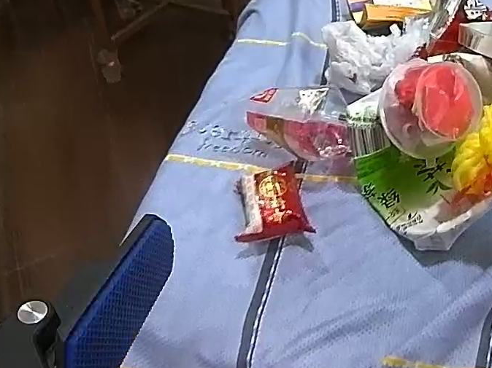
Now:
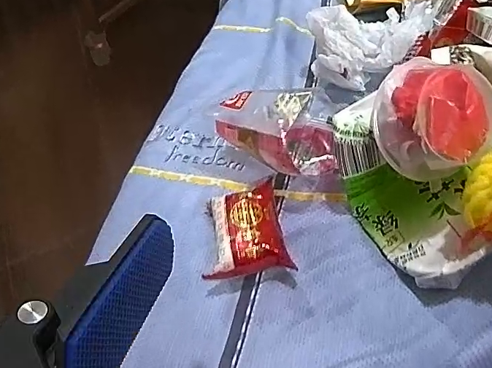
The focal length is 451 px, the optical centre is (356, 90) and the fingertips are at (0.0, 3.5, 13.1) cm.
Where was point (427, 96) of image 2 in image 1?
[423, 85]
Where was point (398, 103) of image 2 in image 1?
[400, 92]
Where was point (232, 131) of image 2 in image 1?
[261, 120]
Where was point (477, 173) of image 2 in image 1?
[463, 147]
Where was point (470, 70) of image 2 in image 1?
[458, 67]
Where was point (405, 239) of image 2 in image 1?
[405, 210]
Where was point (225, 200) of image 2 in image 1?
[254, 177]
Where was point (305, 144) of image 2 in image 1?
[320, 136]
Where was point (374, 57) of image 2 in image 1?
[379, 66]
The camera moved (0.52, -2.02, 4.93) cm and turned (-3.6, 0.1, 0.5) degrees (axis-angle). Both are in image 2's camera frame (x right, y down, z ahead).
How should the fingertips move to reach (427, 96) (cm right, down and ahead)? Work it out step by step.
Match in image 1: (423, 85)
Lens distortion: small
With the camera's turn undone = (423, 85) rotated by (3.6, -0.1, -0.5) degrees = (422, 56)
Parallax in y = 56 - 96 = -40 px
Pixels from centre = 56 - 90 = -34 px
Depth = (focal length * move down - pixels from centre * move ahead) / parallax = (451 * (-2.02) - (-34) * 4.93) / (-40) = (-911.02 - (-167.62)) / (-40) = -743.4 / (-40) = 18.6 cm
Right of the camera = (x - centre x) * depth / focal length = (427 - 356) * 18.6 / 451 = 2.9 cm
Down from the camera = (y - centre y) * depth / focal length = (96 - 90) * 18.6 / 451 = 0.2 cm
From the fingertips = (right, down, depth) - fingertips = (2.9, 0.2, 18.6) - (0.0, 3.5, 13.1) = (2.9, -3.3, 5.5) cm
If I closed now, would that point be between the fingertips? no
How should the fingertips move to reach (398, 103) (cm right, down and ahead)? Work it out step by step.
Match in image 1: (400, 92)
Lens distortion: small
With the camera's turn undone = (400, 92) rotated by (3.6, -0.1, -0.5) degrees = (399, 63)
Parallax in y = 63 - 103 = -40 px
Pixels from centre = 63 - 90 = -27 px
Depth = (focal length * move down - pixels from centre * move ahead) / parallax = (451 * (-2.02) - (-27) * 4.93) / (-40) = (-911.02 - (-133.11)) / (-40) = -777.91 / (-40) = 19.4 cm
Right of the camera = (x - centre x) * depth / focal length = (398 - 356) * 19.4 / 451 = 1.8 cm
Down from the camera = (y - centre y) * depth / focal length = (103 - 90) * 19.4 / 451 = 0.6 cm
From the fingertips = (right, down, depth) - fingertips = (1.8, 0.6, 19.4) - (0.0, 3.5, 13.1) = (1.8, -2.9, 6.3) cm
If I closed now, would that point be between the fingertips? no
